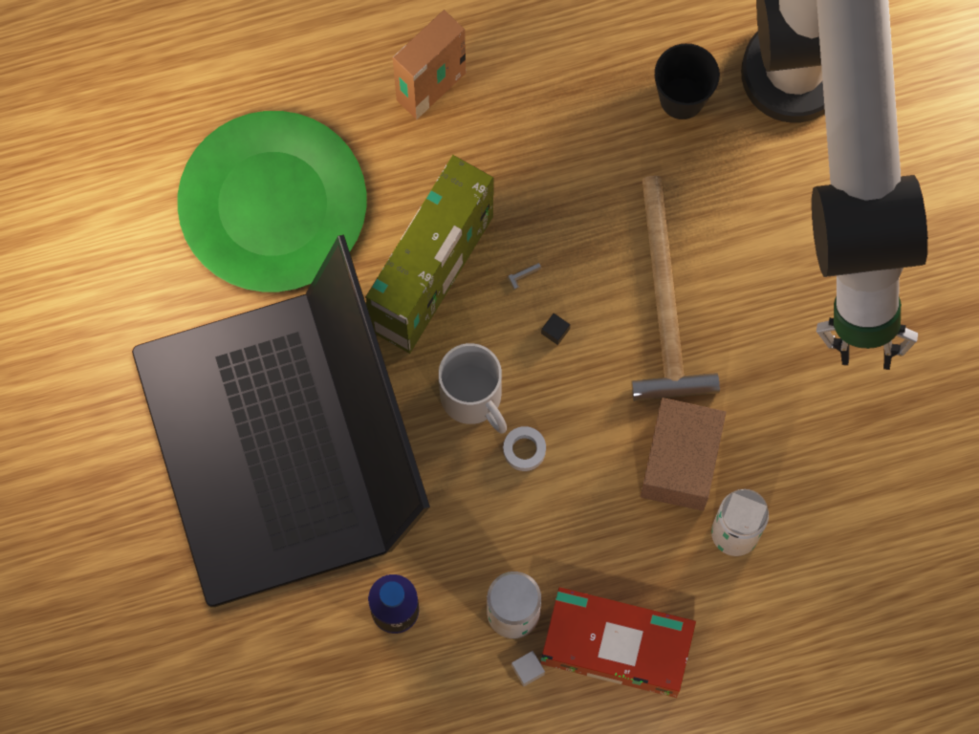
<question>At what distance from the camera does the hex key appear, in meters? Number only.</question>
<answer>3.78</answer>
<question>Width of the roll of tape greater than 0.02 m? Answer yes or no.</question>
<answer>yes</answer>
<question>Can the hand, opened 0.11 m, get around the bottle? Answer yes or no.</question>
<answer>yes</answer>
<question>How much distance separates the camera from the box located at x=431, y=253, in meters? Number only.</question>
<answer>3.62</answer>
